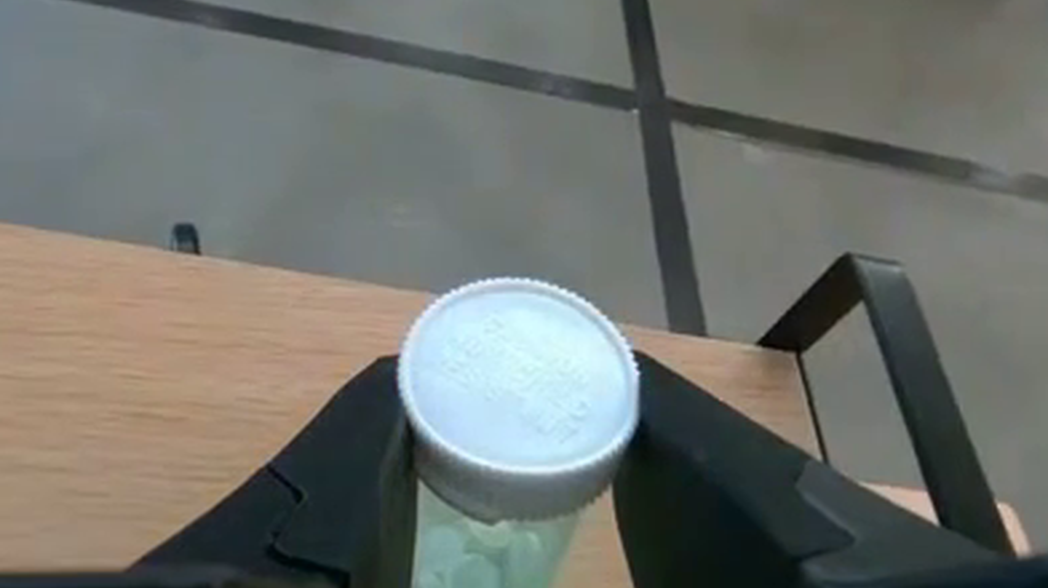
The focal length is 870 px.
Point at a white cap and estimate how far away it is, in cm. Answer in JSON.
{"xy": [517, 375], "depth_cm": 9.4}
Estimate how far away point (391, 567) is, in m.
0.08
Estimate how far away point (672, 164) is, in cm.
178.1
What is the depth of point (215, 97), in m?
1.60
